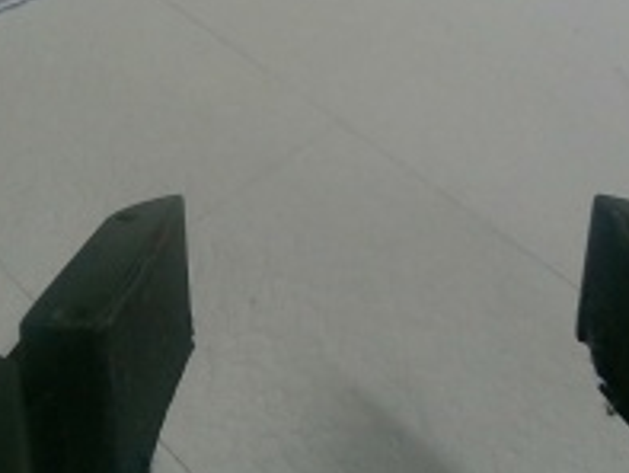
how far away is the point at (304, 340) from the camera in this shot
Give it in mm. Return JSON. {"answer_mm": 153}
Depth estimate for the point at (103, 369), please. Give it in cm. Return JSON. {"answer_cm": 7}
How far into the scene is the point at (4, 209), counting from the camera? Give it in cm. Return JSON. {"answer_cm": 17}
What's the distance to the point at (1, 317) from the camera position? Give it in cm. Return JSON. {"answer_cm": 15}
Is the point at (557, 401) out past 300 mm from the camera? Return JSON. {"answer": false}
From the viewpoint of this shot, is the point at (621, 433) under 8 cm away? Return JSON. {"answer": false}
